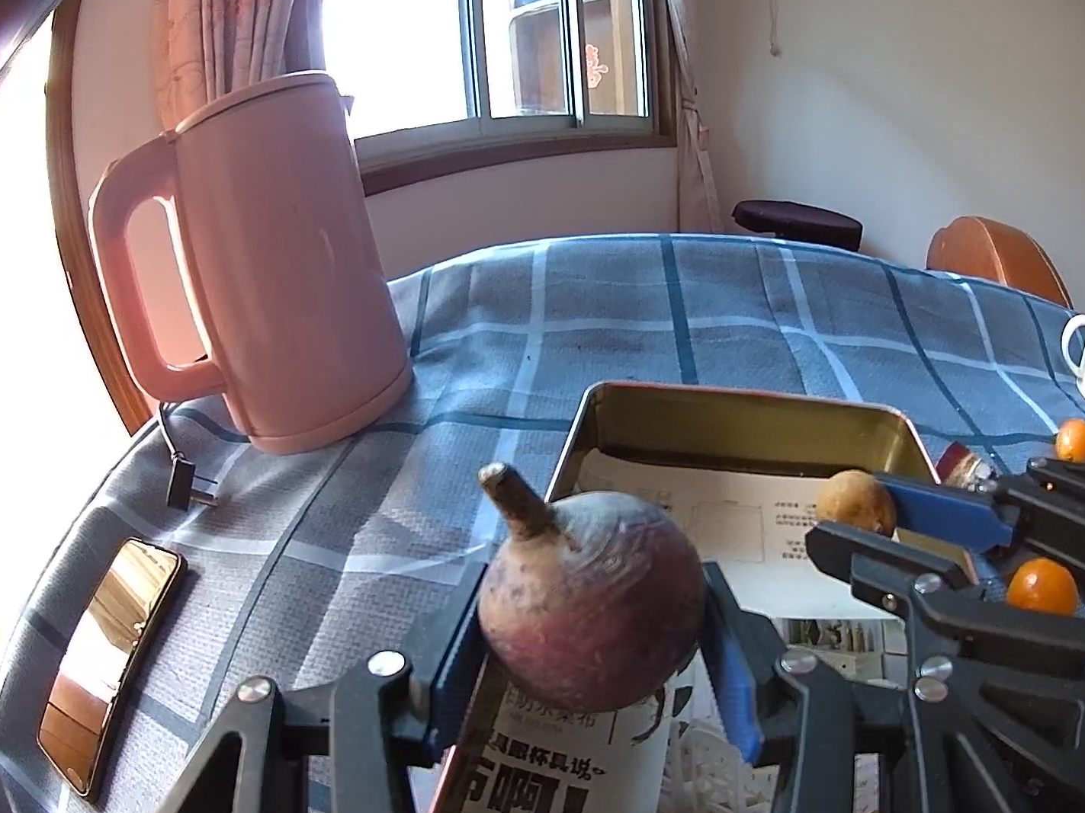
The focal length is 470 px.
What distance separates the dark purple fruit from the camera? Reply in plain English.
Somewhere near 7.9 centimetres.
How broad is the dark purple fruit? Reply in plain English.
Close to 4.6 centimetres.
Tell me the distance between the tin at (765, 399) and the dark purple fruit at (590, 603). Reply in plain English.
Straight line: 14.6 centimetres.
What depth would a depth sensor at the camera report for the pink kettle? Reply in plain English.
I'd say 20.9 centimetres.
